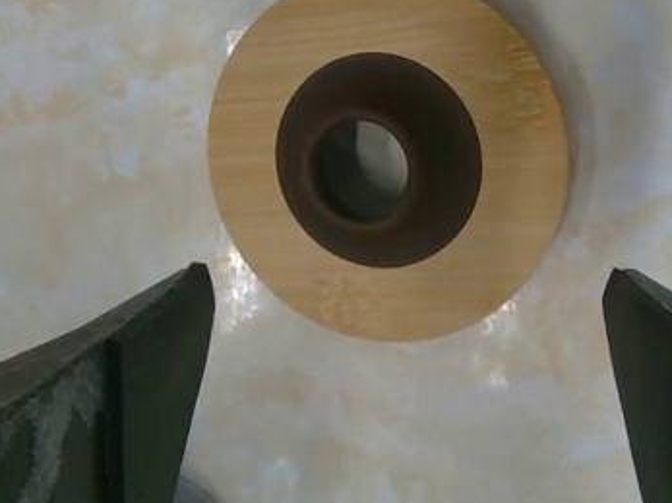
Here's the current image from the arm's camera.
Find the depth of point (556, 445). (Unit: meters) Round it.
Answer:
0.26 m.
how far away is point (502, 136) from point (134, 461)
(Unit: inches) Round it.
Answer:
6 in.
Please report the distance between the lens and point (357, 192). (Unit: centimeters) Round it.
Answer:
26 cm.
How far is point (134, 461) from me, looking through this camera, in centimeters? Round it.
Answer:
12 cm.
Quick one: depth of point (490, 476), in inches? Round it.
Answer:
11 in.
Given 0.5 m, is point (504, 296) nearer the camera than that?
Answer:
Yes.
